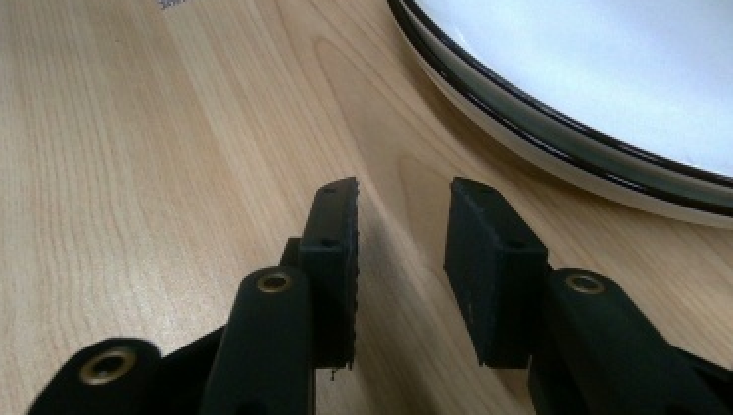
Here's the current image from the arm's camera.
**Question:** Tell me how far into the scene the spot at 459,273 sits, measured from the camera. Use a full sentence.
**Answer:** The z-distance from the camera to the spot at 459,273 is 9.1 centimetres.

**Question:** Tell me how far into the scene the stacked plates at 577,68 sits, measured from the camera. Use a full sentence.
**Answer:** The z-distance from the camera to the stacked plates at 577,68 is 12.7 centimetres.

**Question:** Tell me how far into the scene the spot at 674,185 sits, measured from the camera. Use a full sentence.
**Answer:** The z-distance from the camera to the spot at 674,185 is 8.1 centimetres.

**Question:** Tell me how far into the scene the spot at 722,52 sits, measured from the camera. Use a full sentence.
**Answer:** The z-distance from the camera to the spot at 722,52 is 12.8 centimetres.

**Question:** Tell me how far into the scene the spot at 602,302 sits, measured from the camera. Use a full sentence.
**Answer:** The z-distance from the camera to the spot at 602,302 is 6.4 centimetres.

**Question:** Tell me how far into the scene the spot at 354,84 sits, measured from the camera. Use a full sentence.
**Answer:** The z-distance from the camera to the spot at 354,84 is 14.1 centimetres.

